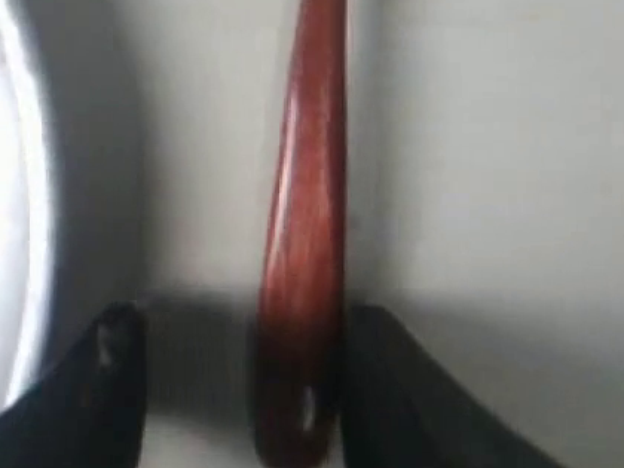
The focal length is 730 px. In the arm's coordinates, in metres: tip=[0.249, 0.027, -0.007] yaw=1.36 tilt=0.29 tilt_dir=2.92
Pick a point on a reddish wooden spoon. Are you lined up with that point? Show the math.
Reddish wooden spoon: at (303, 281)
Going straight down, the gripper lands at: (250, 353)
Gap right in the picture ≈ 0.008 m
Gap up in the picture ≈ 0.013 m
Picture right, in the arm's axes = (cos(yaw), sin(yaw)) = (cos(1.36), sin(1.36)) = (0.209, 0.978)
Picture up, in the arm's axes = (-sin(yaw), cos(yaw)) = (-0.978, 0.209)
Move = gap right * picture right + gap up * picture up = 0.008 * (0.209, 0.978) + 0.013 * (-0.978, 0.209) = (-0.011, 0.011) m
New position = tip + move = (0.249, 0.027) + (-0.011, 0.011) = (0.238, 0.038) m
Distance to move = sqrt((-0.011)^2 + 0.011^2) = 0.016 m
Lined up (within 0.02 m)? 0.016 < 0.02, so yes
